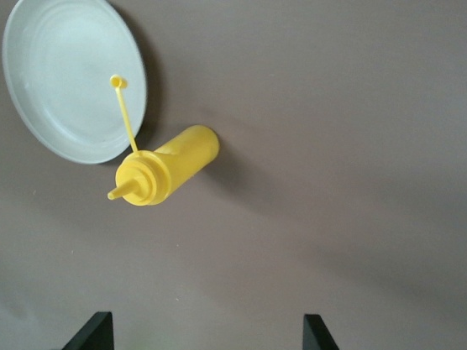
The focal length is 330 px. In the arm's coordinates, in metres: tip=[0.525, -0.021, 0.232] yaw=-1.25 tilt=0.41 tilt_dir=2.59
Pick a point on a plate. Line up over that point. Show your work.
Plate: at (65, 46)
Spot straight below the gripper: (284, 185)
Offset right in the picture ~ -0.278 m
Offset up in the picture ~ 0.152 m
Picture right, in the arm's axes = (cos(yaw), sin(yaw)) = (cos(-1.25), sin(-1.25)) = (0.315, -0.949)
Picture up, in the arm's axes = (-sin(yaw), cos(yaw)) = (0.949, 0.315)
Move = offset right * picture right + offset up * picture up = -0.278 * (0.315, -0.949) + 0.152 * (0.949, 0.315) = (0.057, 0.312) m
Target = tip + move = (0.525, -0.021) + (0.057, 0.312) = (0.582, 0.291) m
Length of the move = sqrt(0.057**2 + 0.312**2) = 0.317 m
Already lined up (within 0.02 m)? 0.317 >= 0.02, so no
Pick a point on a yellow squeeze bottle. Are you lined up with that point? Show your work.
Yellow squeeze bottle: at (149, 175)
Spot straight below the gripper: (284, 185)
Offset right in the picture ~ -0.081 m
Offset up in the picture ~ 0.046 m
Picture right, in the arm's axes = (cos(yaw), sin(yaw)) = (cos(-1.25), sin(-1.25)) = (0.315, -0.949)
Picture up, in the arm's axes = (-sin(yaw), cos(yaw)) = (0.949, 0.315)
Move = offset right * picture right + offset up * picture up = -0.081 * (0.315, -0.949) + 0.046 * (0.949, 0.315) = (0.018, 0.091) m
Target = tip + move = (0.525, -0.021) + (0.018, 0.091) = (0.543, 0.070) m
Length of the move = sqrt(0.018**2 + 0.091**2) = 0.093 m
Lined up (within 0.02 m)? 0.093 >= 0.02, so no
